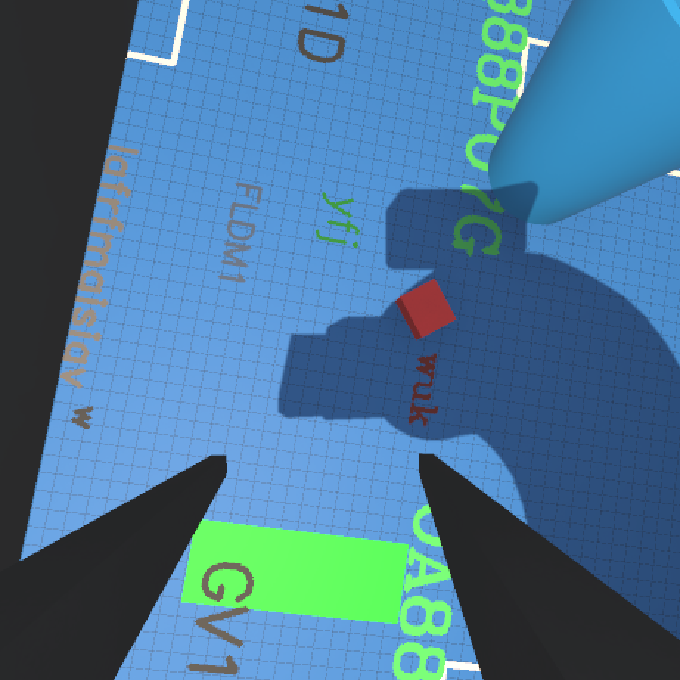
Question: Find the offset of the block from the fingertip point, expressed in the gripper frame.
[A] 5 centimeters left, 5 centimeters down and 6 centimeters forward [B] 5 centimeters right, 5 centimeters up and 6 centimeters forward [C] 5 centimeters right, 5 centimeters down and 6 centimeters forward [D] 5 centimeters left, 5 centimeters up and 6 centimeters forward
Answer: B

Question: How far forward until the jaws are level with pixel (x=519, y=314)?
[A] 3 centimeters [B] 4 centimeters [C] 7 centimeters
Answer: C

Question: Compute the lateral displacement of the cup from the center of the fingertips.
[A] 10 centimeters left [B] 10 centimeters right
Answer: B

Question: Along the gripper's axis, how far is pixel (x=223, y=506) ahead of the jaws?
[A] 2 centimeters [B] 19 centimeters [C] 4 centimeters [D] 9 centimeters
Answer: C

